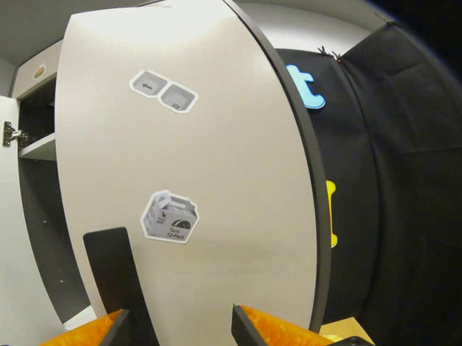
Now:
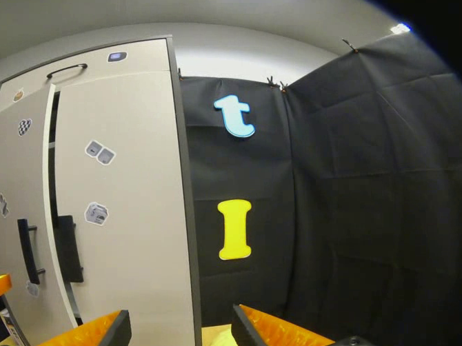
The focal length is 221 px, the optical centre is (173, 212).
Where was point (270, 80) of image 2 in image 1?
[322, 50]
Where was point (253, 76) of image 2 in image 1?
[303, 47]
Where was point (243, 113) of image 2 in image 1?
[308, 83]
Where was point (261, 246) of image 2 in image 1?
[347, 233]
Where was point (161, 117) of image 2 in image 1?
[252, 64]
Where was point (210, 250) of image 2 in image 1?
hidden
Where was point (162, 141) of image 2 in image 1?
[265, 95]
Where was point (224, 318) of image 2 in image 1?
hidden
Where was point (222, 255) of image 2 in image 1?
hidden
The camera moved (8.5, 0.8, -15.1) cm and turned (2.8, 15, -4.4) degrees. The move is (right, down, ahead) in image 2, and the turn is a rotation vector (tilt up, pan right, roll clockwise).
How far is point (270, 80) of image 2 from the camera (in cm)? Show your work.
In image 1: (322, 50)
Lens distortion: too large to triangulate
Depth by eye ≈ 106.2 cm
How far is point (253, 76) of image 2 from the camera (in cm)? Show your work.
In image 1: (303, 47)
Lens distortion: too large to triangulate
Depth by eye ≈ 107.3 cm
